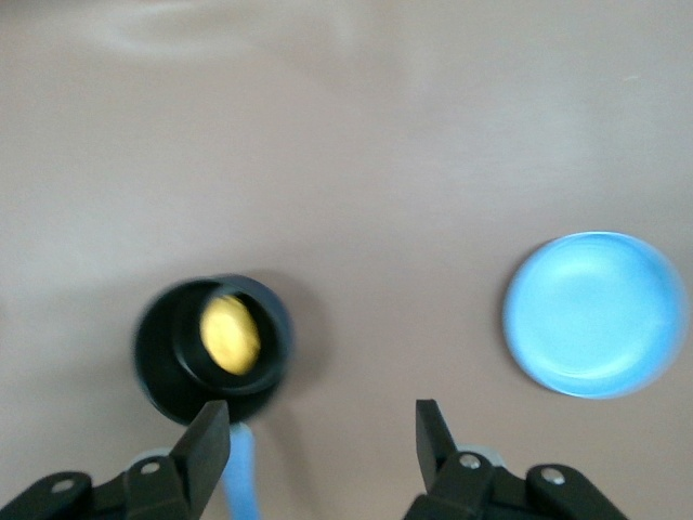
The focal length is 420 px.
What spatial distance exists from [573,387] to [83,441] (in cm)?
63.7

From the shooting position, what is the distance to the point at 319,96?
0.506m

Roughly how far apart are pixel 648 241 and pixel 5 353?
832 millimetres

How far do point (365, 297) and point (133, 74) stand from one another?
39.8cm

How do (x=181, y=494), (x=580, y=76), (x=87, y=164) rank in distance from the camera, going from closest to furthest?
(x=181, y=494) → (x=580, y=76) → (x=87, y=164)

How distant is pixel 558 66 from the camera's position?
1.610 ft

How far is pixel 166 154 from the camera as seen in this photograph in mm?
520

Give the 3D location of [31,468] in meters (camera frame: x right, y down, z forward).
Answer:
(-0.429, 0.280, 0.563)

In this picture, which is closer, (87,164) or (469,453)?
(469,453)

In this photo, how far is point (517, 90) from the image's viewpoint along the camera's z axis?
0.495m

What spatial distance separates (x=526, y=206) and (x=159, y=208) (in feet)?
1.490

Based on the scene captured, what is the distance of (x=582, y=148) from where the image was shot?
0.497 metres

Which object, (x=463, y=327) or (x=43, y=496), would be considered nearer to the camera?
(x=43, y=496)

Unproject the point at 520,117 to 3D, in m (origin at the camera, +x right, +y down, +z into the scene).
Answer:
(0.204, -0.172, 0.498)

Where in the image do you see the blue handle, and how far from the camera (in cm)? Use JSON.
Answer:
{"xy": [240, 478], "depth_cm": 53.0}

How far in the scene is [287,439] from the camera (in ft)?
1.786

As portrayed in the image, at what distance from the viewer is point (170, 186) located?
523mm

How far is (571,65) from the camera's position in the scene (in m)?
0.490
